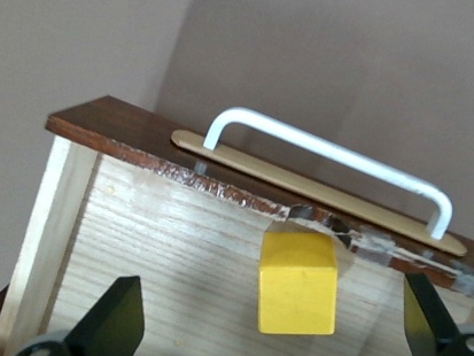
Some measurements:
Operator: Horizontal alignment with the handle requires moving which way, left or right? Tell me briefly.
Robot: Left!
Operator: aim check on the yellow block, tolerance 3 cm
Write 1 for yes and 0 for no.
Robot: 0
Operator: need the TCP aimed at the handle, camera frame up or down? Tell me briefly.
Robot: Go up to aim at the handle.
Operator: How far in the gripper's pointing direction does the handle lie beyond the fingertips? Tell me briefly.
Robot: About 11.4 cm, forward only.
